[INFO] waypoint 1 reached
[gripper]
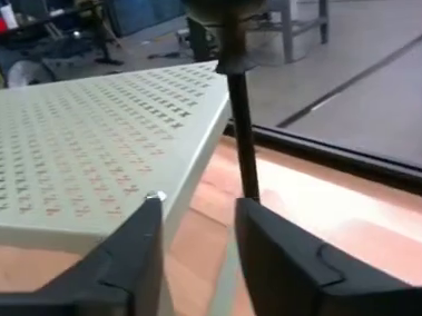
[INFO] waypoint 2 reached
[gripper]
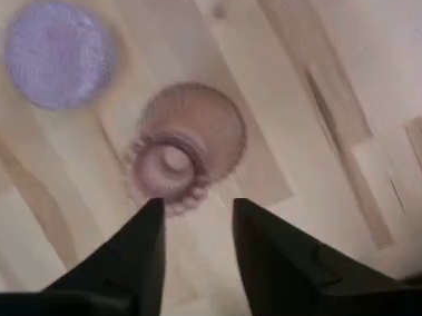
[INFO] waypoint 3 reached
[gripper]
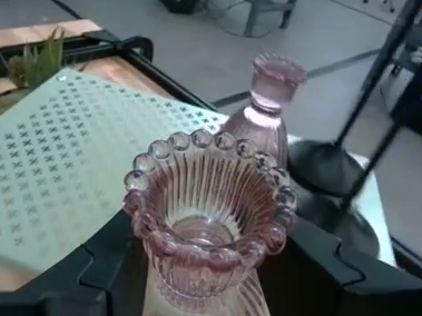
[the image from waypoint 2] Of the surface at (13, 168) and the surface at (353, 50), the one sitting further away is the surface at (13, 168).
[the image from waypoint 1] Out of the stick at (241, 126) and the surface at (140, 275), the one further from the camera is the stick at (241, 126).
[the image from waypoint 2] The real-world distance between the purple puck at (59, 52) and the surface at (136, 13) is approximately 5.7 centimeters.
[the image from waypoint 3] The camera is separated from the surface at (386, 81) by 314.6 centimeters.
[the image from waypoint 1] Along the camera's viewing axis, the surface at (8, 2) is 372.0 centimeters out.
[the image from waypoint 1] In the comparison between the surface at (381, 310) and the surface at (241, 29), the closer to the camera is the surface at (381, 310).
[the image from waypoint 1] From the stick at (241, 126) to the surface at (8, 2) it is 455.8 centimeters.
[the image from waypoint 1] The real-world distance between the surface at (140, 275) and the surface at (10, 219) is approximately 12.0 centimeters.
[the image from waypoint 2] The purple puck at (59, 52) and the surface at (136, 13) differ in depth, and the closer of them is the purple puck at (59, 52).
